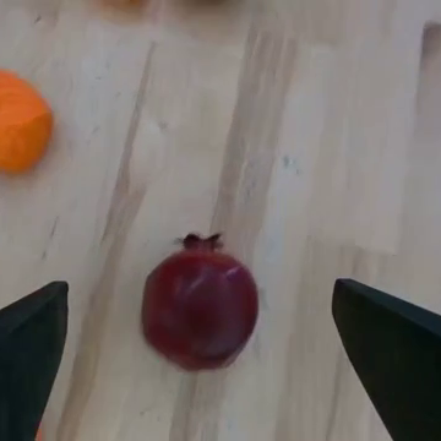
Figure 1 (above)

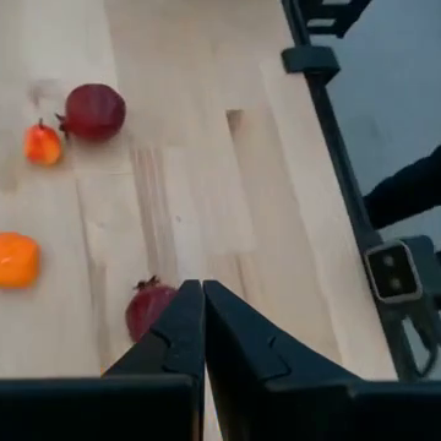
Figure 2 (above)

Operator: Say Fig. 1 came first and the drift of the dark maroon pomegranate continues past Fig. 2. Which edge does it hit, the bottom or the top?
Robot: the top
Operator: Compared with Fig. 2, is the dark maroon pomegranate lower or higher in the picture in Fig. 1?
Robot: lower
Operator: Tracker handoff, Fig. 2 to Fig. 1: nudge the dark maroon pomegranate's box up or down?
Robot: down
